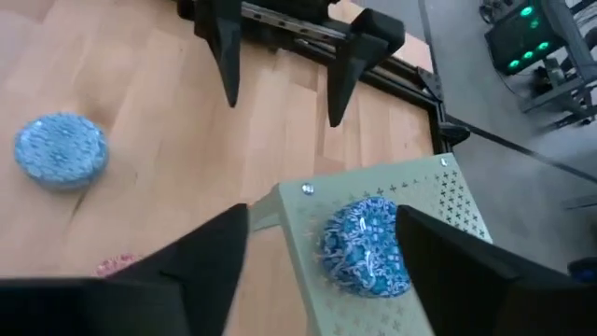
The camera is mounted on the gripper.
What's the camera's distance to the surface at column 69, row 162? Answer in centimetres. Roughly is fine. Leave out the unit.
25
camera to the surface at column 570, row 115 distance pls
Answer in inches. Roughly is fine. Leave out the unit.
119
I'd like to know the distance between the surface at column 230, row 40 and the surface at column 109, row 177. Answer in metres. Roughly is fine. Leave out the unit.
0.18
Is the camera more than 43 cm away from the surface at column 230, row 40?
Nope
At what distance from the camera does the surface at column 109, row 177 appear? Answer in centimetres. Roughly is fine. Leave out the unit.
29
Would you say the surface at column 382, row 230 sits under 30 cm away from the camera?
Yep
